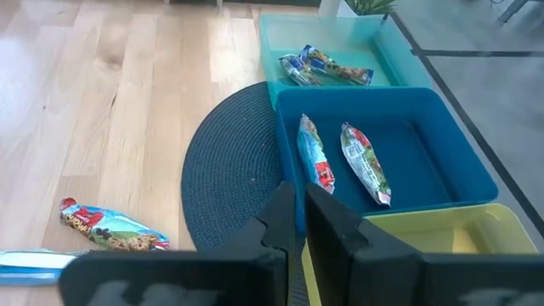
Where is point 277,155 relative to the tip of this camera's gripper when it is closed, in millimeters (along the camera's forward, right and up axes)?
(298, -2, 13)

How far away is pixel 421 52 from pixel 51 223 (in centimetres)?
275.1

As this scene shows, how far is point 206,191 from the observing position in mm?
358

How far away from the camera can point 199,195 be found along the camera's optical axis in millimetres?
354

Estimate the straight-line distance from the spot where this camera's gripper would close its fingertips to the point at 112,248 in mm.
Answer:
273

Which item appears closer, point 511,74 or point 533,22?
point 511,74

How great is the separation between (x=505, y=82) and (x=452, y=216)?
2712 millimetres

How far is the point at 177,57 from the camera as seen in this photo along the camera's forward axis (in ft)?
1.617

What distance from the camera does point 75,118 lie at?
0.390m

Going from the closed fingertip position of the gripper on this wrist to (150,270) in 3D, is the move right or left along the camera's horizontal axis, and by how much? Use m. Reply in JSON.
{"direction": "left", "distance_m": 0.025}

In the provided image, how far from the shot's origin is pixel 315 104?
1.373ft

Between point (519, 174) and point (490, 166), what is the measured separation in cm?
19.3

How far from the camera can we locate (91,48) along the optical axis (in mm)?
475

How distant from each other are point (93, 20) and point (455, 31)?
10.463 ft

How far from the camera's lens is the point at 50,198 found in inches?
12.73

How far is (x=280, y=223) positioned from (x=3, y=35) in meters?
0.636

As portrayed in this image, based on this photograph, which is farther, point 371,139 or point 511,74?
point 511,74

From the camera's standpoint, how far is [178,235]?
0.323 m

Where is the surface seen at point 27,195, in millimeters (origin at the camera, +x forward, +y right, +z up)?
(321, -290, -53)

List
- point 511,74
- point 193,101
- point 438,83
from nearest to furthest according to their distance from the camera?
point 193,101, point 438,83, point 511,74

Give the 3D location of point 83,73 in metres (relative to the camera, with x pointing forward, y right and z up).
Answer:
(0.439, -0.305, 0.126)

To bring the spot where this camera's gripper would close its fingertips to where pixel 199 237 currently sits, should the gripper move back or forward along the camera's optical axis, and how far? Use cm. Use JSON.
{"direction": "forward", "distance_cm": 21.6}

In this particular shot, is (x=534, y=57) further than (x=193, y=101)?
Yes

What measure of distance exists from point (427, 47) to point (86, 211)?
2854 millimetres

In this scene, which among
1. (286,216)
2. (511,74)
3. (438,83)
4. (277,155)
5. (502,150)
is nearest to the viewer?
(286,216)

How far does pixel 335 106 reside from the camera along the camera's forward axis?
1.412 ft

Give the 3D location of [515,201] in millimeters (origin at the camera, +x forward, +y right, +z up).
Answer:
(1594, 1438, -294)
